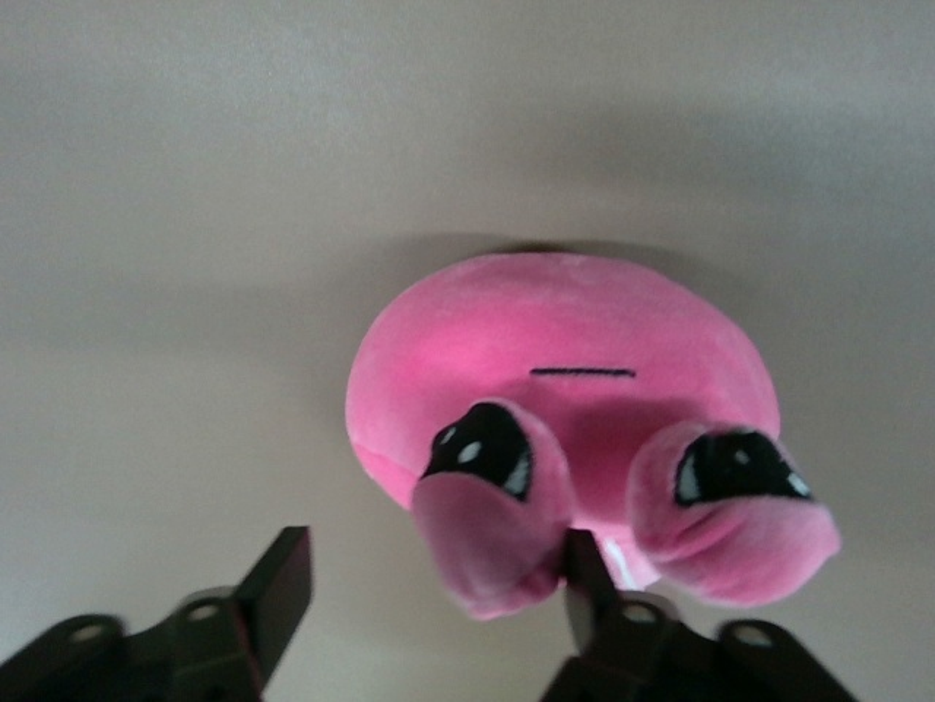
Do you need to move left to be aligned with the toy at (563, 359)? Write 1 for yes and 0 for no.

0

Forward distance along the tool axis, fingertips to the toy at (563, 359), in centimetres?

1.7 centimetres

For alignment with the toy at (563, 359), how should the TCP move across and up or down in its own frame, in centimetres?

right by 3.9 centimetres; up by 6.0 centimetres

